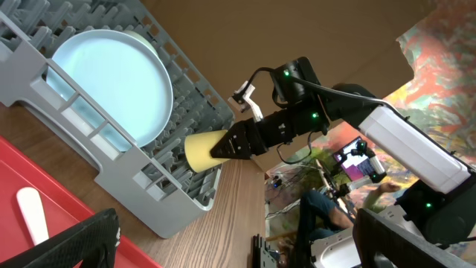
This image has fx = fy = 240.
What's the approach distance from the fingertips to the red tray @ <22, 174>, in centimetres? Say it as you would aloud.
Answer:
eighteen centimetres
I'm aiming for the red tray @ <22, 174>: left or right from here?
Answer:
left
